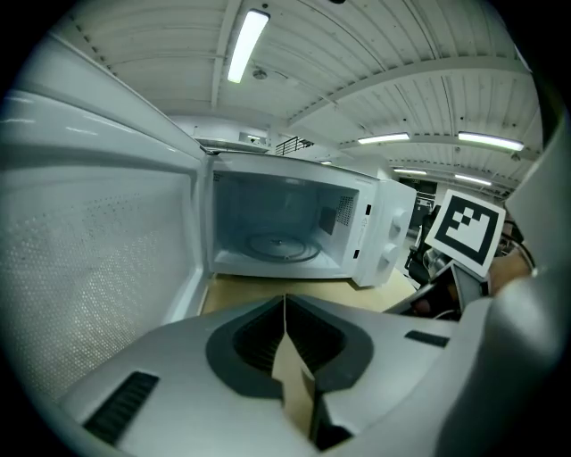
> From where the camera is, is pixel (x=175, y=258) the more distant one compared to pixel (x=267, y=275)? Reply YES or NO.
NO
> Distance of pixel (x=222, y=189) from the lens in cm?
28.2
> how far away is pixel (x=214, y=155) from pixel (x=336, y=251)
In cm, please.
33.0
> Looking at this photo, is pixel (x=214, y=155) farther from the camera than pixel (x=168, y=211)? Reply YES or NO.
YES
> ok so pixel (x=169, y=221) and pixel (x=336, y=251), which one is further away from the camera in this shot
pixel (x=336, y=251)
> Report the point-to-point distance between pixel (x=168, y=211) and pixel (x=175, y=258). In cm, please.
6.1
